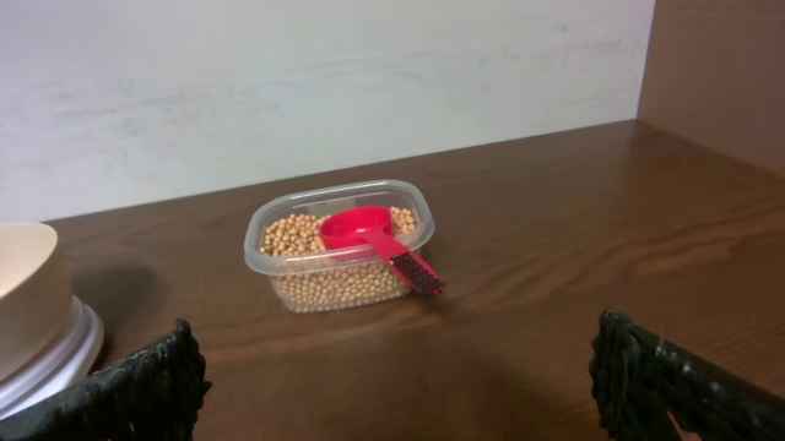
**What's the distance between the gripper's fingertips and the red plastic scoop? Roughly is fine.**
276 millimeters

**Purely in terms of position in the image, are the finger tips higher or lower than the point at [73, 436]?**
higher

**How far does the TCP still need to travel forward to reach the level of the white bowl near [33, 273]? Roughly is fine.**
155 millimeters

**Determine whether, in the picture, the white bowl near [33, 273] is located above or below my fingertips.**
above

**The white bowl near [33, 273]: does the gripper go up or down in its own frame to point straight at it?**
down

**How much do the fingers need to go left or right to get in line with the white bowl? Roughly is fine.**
242 millimeters to the left

